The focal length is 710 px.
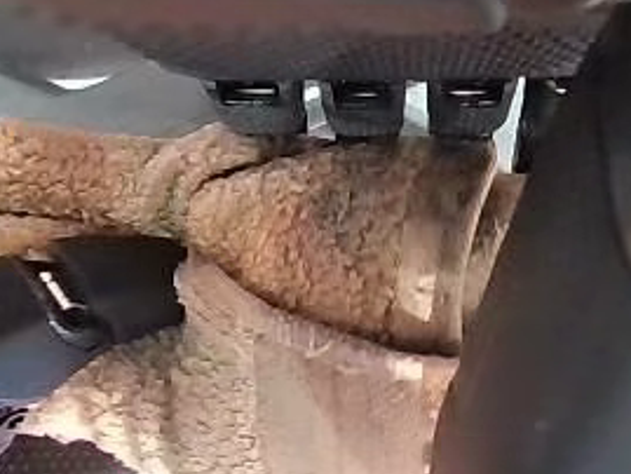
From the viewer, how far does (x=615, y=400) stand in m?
0.059

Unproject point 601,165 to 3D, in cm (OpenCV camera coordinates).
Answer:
(2.5, -0.6, 5.9)

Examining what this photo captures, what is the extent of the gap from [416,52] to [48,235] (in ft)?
0.370

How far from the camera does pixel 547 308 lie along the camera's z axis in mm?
64

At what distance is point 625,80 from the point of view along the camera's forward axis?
5.9 cm

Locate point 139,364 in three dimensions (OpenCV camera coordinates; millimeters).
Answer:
(-38, 28, 163)

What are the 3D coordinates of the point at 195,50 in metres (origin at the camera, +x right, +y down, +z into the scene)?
(-0.014, -0.022, 0.090)

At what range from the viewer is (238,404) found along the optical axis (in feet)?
0.494

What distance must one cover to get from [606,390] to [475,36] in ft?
0.140

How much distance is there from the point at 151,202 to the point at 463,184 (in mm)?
74

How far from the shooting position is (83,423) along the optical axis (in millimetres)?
172

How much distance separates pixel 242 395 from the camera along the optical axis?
14.9cm

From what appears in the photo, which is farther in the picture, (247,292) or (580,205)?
(247,292)

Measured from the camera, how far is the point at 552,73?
0.096 m

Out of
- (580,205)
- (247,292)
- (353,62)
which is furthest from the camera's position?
(247,292)

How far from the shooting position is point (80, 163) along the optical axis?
0.568 feet

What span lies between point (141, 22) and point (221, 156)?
0.086 m

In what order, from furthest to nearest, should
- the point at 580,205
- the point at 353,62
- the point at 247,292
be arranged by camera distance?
the point at 247,292
the point at 353,62
the point at 580,205

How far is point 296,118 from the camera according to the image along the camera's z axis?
12.4 cm

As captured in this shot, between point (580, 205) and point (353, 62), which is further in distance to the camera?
point (353, 62)

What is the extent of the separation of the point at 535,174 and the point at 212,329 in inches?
3.61
